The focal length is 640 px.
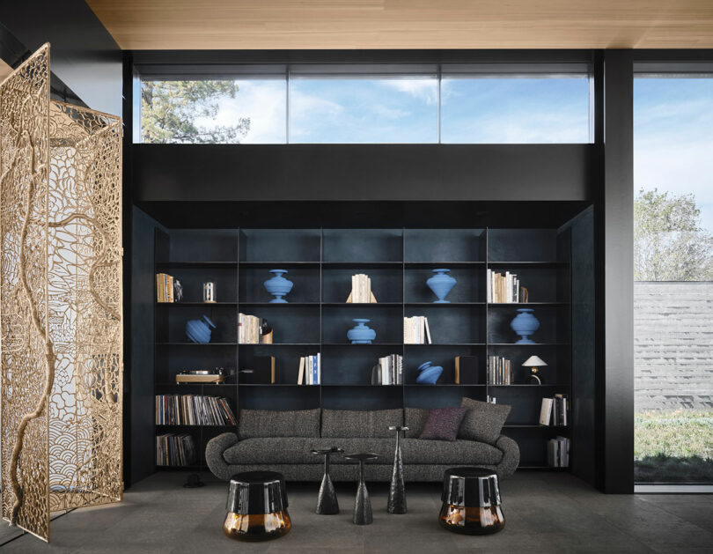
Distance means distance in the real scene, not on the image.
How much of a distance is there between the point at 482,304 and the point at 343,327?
1616 mm

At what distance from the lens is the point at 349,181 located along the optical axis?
6184 millimetres

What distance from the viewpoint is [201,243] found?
745cm

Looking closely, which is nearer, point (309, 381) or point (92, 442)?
point (92, 442)

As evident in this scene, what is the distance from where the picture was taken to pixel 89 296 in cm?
559

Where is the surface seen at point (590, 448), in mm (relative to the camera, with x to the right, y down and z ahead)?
(2310, 1697, 6297)

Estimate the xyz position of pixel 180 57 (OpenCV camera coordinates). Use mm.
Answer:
(-1773, -2201, 6398)

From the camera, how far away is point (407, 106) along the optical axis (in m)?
6.35

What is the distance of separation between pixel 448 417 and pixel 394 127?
9.55 feet

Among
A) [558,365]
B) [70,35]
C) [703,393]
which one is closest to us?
[70,35]

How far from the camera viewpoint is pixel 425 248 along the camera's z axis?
7.46 m

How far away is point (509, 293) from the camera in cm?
705

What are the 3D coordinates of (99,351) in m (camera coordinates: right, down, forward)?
(-2.23, 0.65, 5.53)

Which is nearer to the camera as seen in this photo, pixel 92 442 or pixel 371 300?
pixel 92 442

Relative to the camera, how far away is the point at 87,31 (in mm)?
5105

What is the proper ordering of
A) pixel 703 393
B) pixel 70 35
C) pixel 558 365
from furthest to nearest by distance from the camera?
pixel 558 365
pixel 703 393
pixel 70 35

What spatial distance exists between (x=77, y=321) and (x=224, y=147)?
212cm

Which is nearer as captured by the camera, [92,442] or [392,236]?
[92,442]

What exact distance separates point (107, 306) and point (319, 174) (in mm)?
2289

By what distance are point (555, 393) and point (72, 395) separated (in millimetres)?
5089

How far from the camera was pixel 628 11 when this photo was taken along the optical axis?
525cm

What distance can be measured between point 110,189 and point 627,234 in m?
4.76

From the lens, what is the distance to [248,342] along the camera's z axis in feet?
23.1
